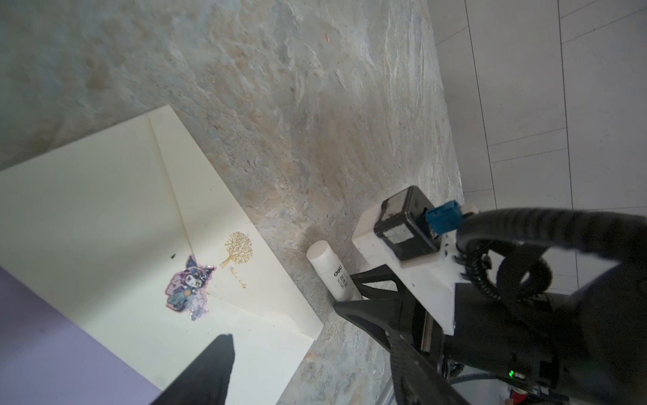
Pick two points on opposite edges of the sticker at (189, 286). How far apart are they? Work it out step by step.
Real size ≈ 2.5 cm
Endpoints: (172, 277), (206, 295)
Apparent size = √((206 − 172)² + (295 − 277)²) = 38 px
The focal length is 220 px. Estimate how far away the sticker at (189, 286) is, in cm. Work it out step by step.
Depth = focal length × real size ÷ apparent size = 220 × 2.5 ÷ 38 = 14.5 cm
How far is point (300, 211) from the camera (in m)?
0.22
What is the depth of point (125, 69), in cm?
14.0
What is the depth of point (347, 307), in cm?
21.3
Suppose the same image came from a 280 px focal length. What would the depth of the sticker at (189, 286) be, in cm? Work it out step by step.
Depth = focal length × real size ÷ apparent size = 280 × 2.5 ÷ 38 = 18.4 cm
